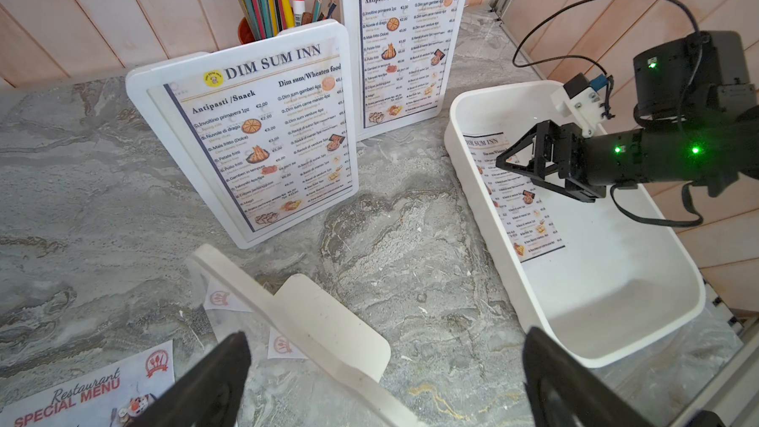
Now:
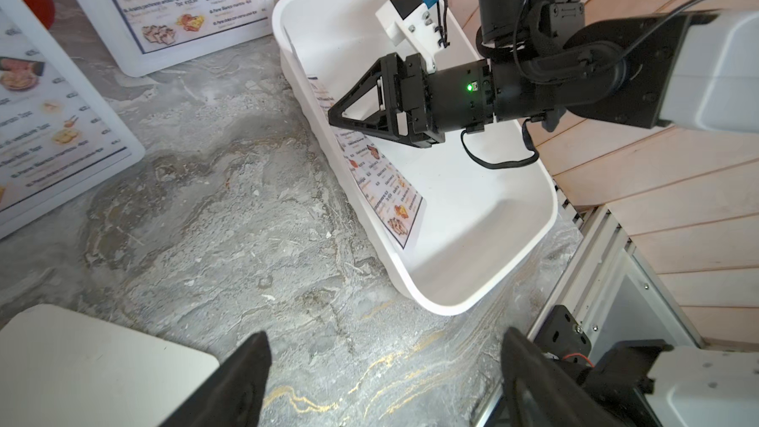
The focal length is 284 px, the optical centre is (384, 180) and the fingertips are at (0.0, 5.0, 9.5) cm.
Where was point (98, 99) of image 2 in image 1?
[354, 157]
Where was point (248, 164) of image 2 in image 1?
[415, 208]
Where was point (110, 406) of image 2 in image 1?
[328, 351]
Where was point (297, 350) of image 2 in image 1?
[441, 359]
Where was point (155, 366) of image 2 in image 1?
[354, 334]
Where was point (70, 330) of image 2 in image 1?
[312, 294]
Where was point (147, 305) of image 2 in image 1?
[349, 291]
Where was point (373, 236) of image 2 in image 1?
[511, 281]
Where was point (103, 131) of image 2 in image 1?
[347, 175]
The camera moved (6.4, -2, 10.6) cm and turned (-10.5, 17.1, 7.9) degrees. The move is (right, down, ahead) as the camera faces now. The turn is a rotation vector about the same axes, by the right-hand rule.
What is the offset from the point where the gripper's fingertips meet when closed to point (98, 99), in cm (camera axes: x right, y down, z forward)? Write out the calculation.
Same point in image 1: (354, 157)
Lens distortion: small
With the camera's turn undone = (354, 157) rotated by (10.5, -17.1, -7.9) degrees = (253, 110)
Disparity in x = 253 - 98 = 155 px
Pixels from centre = 253 - 384 = -131 px
Depth = (focal length * move right - pixels from centre * move ahead) / disparity = (284 * 6.4 - (-131) * 10.6) / 155 = (1817.6 - (-1388.6)) / 155 = 3206.2 / 155 = 20.7 cm
Right of the camera ≈ -20.9 cm
Down from the camera ≈ -5.5 cm
From the fingertips = (right, down, depth) - fingertips = (-20.9, -5.5, 20.7) - (0.0, 5.0, 9.5) = (-20.9, -10.5, 11.2) cm
Would closing now pinch that exact spot? no
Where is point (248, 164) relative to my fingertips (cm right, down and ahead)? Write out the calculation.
Same point in image 1: (415, 208)
Lens distortion: small
With the camera's turn undone = (415, 208) rotated by (10.5, -17.1, -7.9) degrees = (329, 157)
Disparity in x = 329 - 248 = 81 px
Pixels from centre = 329 - 384 = -55 px
Depth = (focal length * move right - pixels from centre * move ahead) / disparity = (284 * 6.4 - (-55) * 10.6) / 81 = (1817.6 - (-583)) / 81 = 2400.6 / 81 = 29.6 cm
Right of the camera ≈ -14.2 cm
Down from the camera ≈ -1.5 cm
From the fingertips = (right, down, depth) - fingertips = (-14.2, -1.5, 29.6) - (0.0, 5.0, 9.5) = (-14.2, -6.5, 20.1) cm
Would closing now pinch that exact spot? no
